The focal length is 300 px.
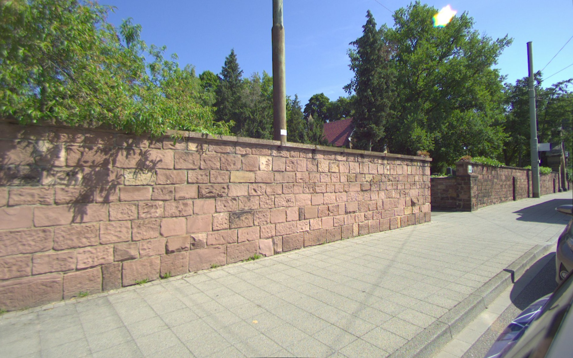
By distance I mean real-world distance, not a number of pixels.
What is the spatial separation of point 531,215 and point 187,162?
41.9ft

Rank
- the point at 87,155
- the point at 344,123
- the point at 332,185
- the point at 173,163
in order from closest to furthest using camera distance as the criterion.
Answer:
the point at 87,155, the point at 173,163, the point at 332,185, the point at 344,123

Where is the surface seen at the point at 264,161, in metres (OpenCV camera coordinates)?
(-0.32, -0.23, 5.11)

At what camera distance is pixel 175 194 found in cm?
409

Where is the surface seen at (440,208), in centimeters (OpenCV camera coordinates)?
(707, 144, 1329)

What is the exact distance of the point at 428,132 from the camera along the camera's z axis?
2611cm

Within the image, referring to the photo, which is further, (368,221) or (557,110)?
(557,110)

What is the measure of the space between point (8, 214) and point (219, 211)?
2.36 metres

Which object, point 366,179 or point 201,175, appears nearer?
point 201,175

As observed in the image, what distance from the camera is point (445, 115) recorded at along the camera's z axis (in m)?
30.1

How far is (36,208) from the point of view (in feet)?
10.3

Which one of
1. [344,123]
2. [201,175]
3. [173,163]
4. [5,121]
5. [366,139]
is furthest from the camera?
[344,123]

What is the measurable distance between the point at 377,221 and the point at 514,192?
14882mm

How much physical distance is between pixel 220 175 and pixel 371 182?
410 centimetres

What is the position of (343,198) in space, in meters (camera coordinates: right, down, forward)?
(1.33, 0.49, 6.48)

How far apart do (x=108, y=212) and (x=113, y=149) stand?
28.6 inches

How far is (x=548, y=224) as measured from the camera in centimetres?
907

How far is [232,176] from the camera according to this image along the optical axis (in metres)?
4.69

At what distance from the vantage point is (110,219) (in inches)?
141

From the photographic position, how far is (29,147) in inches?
123

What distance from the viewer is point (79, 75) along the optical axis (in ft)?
11.6

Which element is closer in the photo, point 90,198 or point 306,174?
point 90,198

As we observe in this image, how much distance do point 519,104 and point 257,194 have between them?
125 ft
